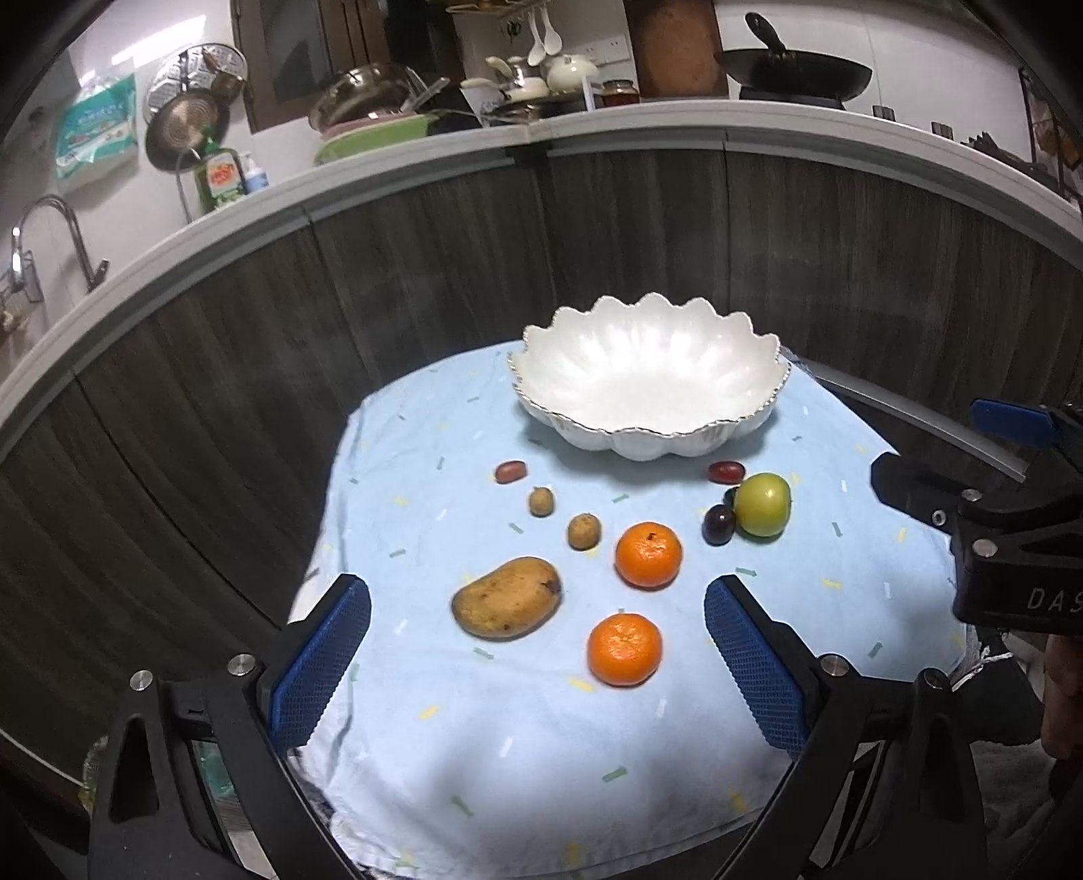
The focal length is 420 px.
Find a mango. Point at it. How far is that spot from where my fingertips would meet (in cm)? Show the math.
Where the fingertips would meet: pixel (535, 569), depth ≈ 13.1 cm
Mango: pixel (506, 598), depth ≈ 25.4 cm
Ahead = object depth − fingertip depth = 25.4 − 13.1 = 12.3 cm
Right of the fingertips ≈ -1.8 cm
Down from the fingertips ≈ 5.2 cm
Distance = √(ahead² + right² + down²) = √(12.3² + (-1.8)² + 5.2²) = 13.5 cm
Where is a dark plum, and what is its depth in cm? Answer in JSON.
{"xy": [718, 525], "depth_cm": 28.3}
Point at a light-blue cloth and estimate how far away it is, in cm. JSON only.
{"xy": [528, 745], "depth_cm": 20.4}
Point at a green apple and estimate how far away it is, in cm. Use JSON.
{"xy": [762, 505], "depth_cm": 26.4}
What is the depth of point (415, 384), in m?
0.55
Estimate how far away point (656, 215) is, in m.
0.57
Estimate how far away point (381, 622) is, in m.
0.28
